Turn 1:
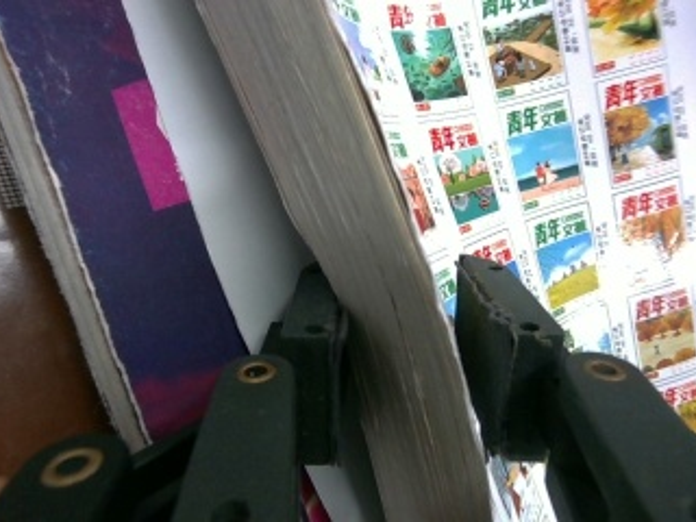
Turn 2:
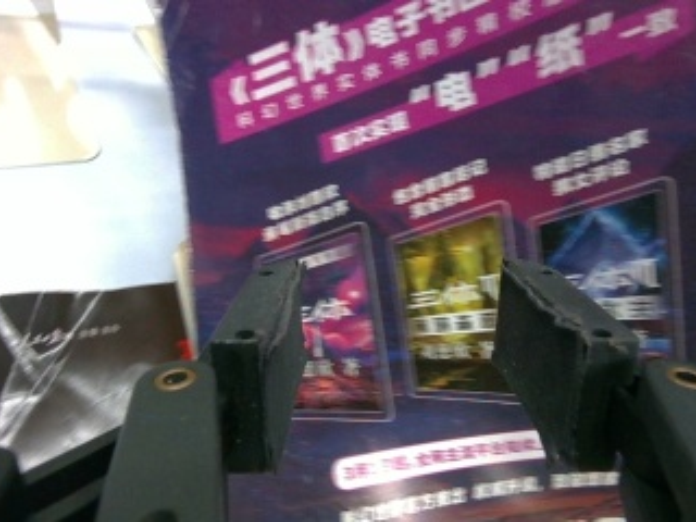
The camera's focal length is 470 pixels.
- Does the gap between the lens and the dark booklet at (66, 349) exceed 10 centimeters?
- yes
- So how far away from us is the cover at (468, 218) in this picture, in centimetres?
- about 15.4 centimeters
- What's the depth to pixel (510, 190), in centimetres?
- about 15.0 centimeters
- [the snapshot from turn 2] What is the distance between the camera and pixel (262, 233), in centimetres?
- about 17.4 centimeters
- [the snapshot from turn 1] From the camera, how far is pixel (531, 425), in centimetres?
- about 7.7 centimeters
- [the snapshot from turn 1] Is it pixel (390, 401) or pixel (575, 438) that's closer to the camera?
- pixel (575, 438)
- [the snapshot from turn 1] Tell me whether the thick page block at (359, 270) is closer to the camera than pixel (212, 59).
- yes
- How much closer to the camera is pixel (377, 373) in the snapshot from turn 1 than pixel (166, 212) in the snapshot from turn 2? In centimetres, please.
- 15.7 centimeters
